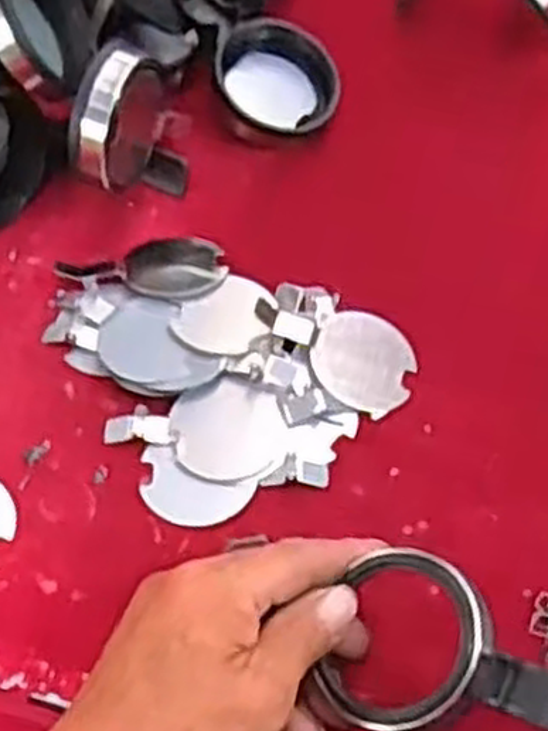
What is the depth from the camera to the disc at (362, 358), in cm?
50.4
